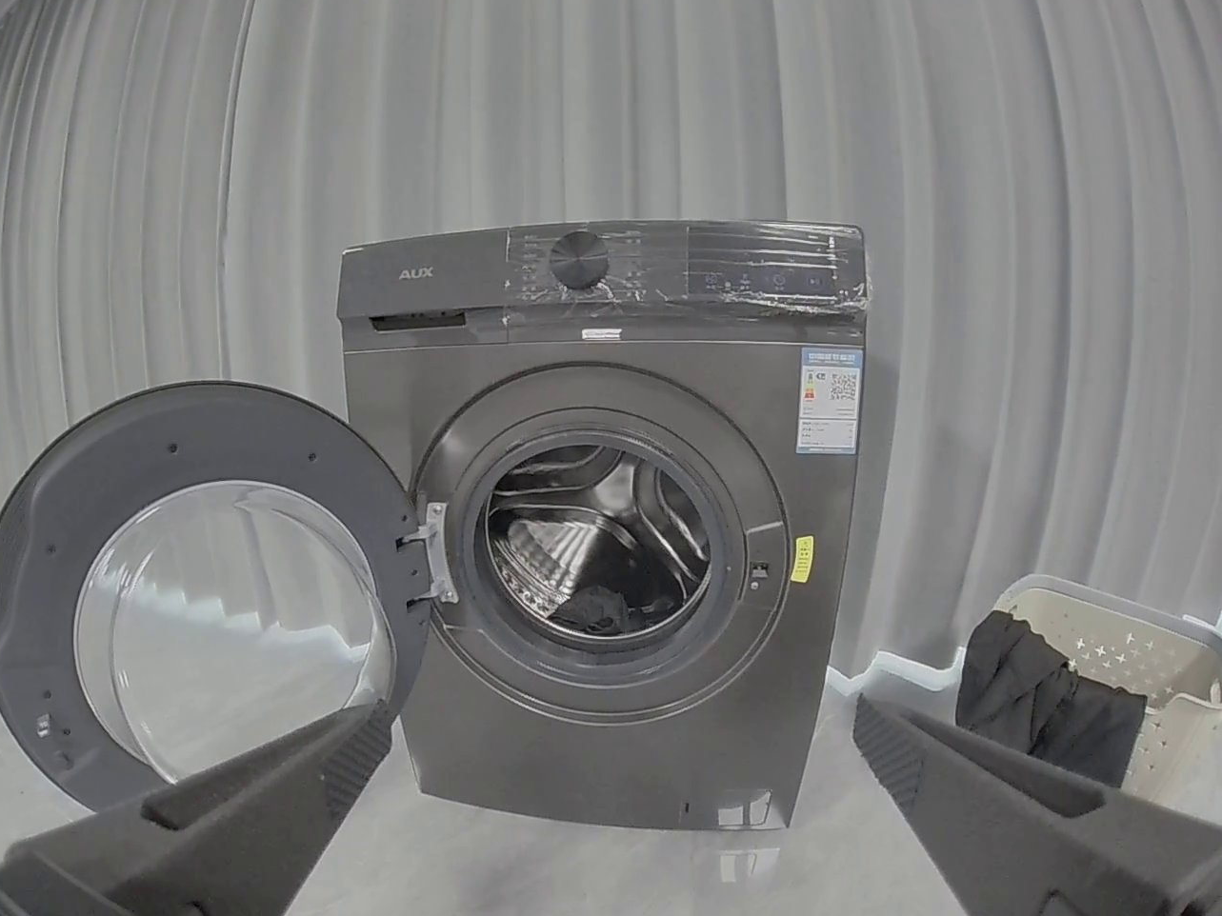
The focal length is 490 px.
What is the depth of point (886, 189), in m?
0.78
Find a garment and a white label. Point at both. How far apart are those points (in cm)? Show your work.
Garment: pixel (1022, 697), depth ~ 50.1 cm
White label: pixel (831, 371), depth ~ 48.1 cm
Gap in the image plane ~ 52.0 cm
Depth gap = 50.1 - 48.1 = 2.0 cm
Total distance = sqrt(gap in the image plane**2 + depth gap**2) = sqrt(52.0**2 + 2.0**2) = 52.0 cm
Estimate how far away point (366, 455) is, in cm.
48.0
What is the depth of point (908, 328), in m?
0.82
